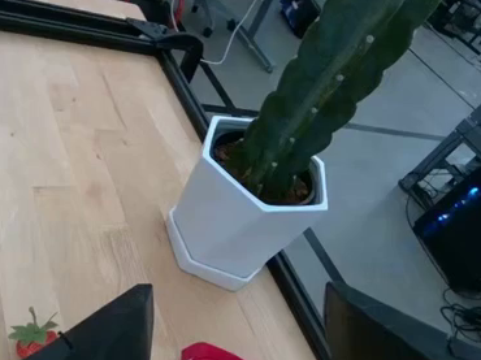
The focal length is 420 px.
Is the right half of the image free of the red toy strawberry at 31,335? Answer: yes
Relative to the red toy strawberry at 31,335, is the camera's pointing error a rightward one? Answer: yes
